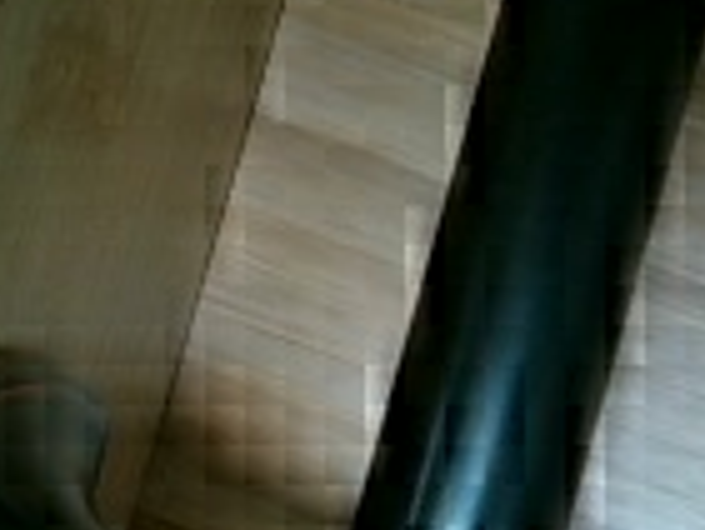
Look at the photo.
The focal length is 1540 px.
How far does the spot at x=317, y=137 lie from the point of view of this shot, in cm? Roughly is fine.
The depth is 22 cm.
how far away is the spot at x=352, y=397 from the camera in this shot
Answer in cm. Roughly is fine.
22 cm or so.
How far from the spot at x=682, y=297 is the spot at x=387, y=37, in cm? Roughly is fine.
Around 6 cm.
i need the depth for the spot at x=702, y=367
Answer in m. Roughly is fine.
0.21 m from the camera.
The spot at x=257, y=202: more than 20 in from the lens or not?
nope
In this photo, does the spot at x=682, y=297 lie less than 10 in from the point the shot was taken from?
yep
